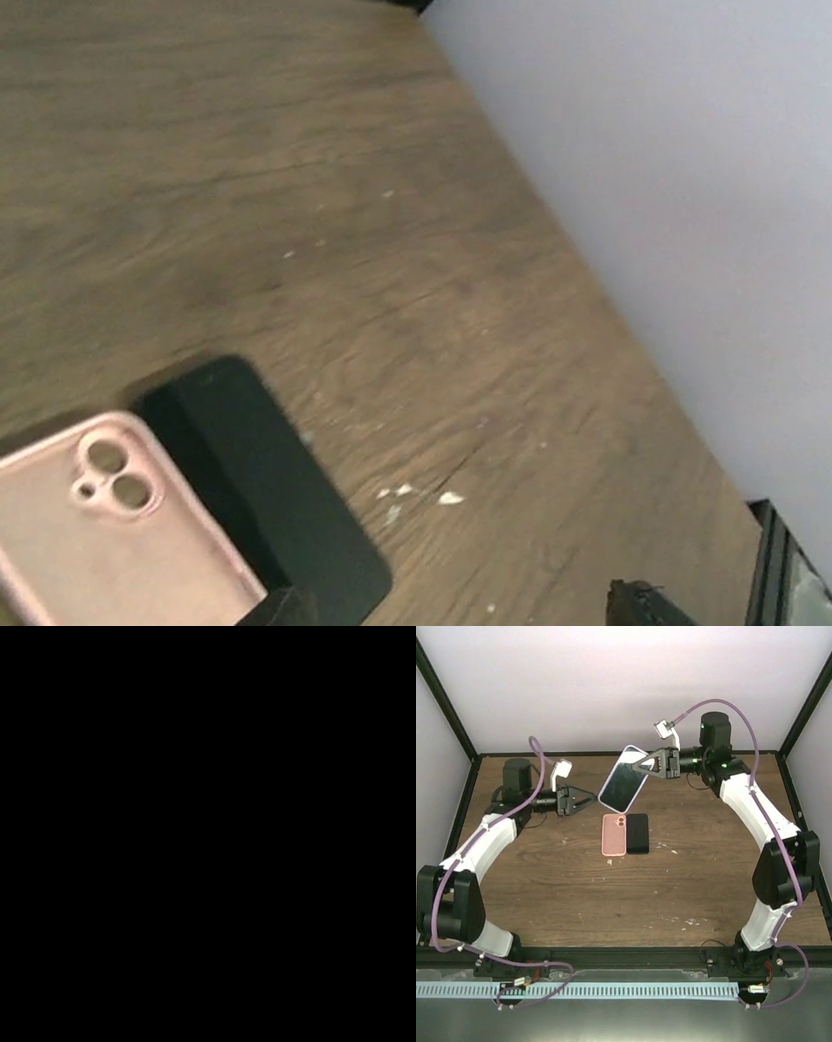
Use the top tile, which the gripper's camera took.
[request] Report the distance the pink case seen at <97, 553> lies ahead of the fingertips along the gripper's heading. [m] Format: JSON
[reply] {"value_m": 0.137}
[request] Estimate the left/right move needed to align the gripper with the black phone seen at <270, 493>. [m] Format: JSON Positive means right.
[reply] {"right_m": -0.091}
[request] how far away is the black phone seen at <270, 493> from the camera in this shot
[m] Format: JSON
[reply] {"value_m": 0.325}
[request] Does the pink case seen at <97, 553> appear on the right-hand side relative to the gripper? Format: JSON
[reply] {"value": false}
